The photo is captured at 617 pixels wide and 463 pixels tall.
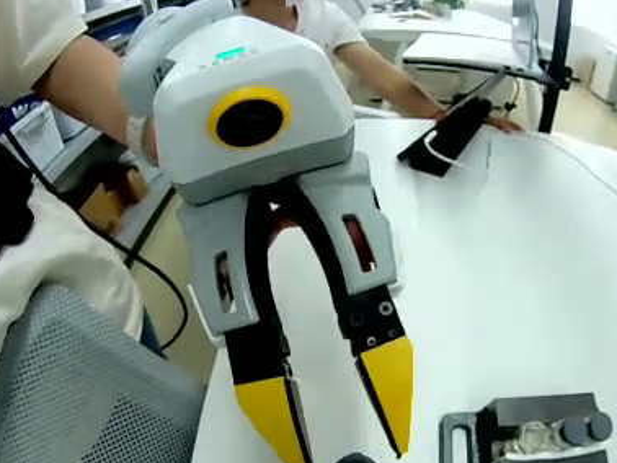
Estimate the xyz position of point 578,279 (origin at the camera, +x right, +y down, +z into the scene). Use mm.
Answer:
(277, 35, 277)

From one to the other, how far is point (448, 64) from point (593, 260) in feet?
1.48

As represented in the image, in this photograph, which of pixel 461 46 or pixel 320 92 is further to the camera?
pixel 461 46

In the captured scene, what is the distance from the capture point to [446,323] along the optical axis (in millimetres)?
268

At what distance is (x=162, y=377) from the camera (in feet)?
0.78

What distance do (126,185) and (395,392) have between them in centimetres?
199.2

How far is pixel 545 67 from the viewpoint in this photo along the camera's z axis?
601 millimetres

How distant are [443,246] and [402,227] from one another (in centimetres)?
5.1

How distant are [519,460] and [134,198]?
6.710ft

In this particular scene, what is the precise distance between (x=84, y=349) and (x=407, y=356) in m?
0.21

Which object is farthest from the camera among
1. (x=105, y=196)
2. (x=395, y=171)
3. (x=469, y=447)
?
(x=105, y=196)

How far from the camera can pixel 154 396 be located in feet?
0.76

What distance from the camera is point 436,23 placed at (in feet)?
6.04

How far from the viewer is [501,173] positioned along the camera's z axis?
16.88 inches

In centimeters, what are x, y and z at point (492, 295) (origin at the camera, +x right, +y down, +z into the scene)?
(16.7, 5.3, 28.1)

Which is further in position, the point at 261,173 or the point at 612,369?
the point at 612,369

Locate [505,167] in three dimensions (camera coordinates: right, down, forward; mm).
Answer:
(278, -107, 441)

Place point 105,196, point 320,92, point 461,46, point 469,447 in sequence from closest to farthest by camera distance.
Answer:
1. point 320,92
2. point 469,447
3. point 461,46
4. point 105,196

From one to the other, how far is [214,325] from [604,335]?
1.082 ft

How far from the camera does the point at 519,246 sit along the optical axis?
0.32 metres

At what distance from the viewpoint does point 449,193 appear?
40.3cm

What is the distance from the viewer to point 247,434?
0.733 ft
